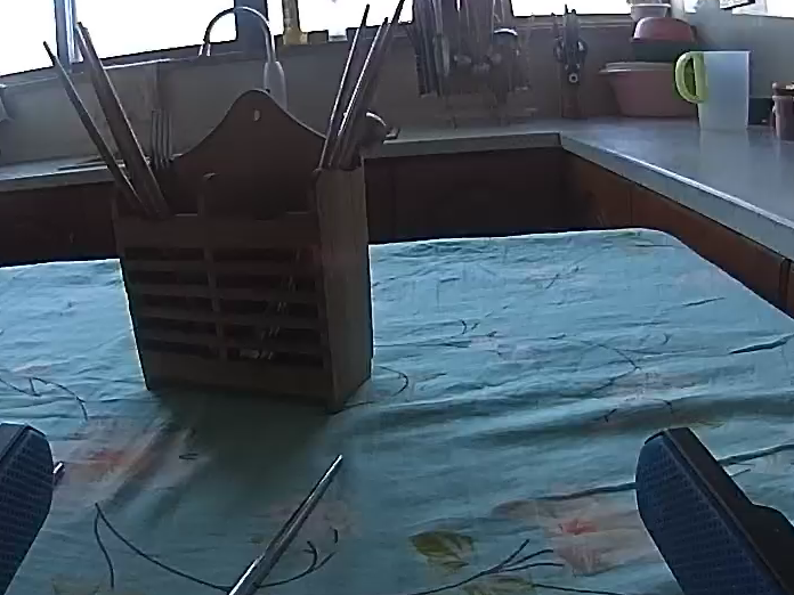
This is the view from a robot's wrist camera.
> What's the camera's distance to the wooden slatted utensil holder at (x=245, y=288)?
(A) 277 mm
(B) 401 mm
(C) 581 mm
(B) 401 mm
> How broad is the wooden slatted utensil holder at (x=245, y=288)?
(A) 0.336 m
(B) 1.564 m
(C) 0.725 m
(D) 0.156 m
(D) 0.156 m
